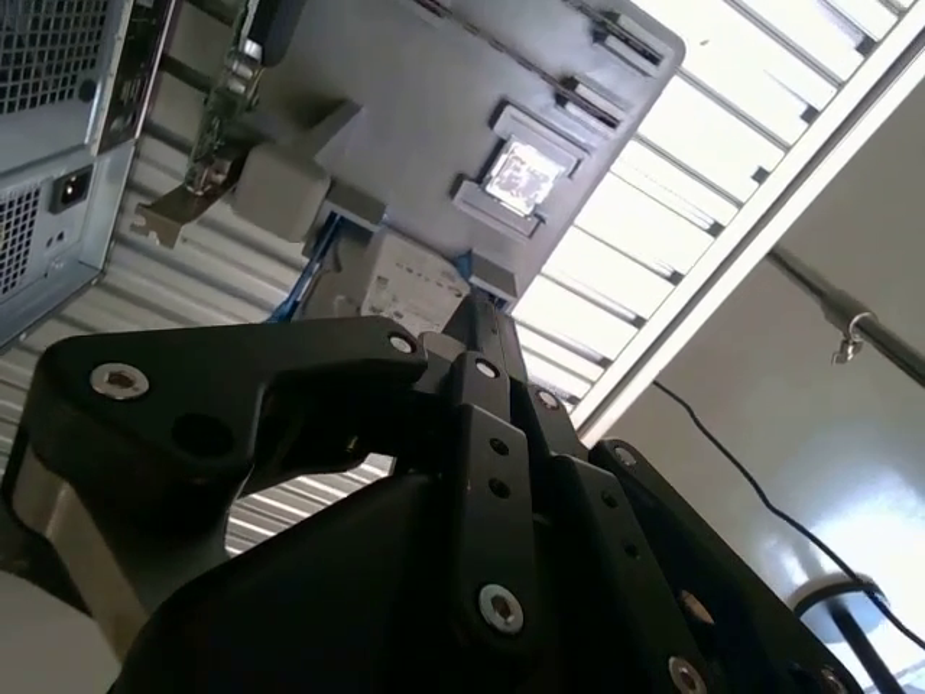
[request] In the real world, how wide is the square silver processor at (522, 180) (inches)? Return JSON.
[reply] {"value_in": 1.4}
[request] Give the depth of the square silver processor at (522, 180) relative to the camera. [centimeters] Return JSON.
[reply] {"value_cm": 33.1}
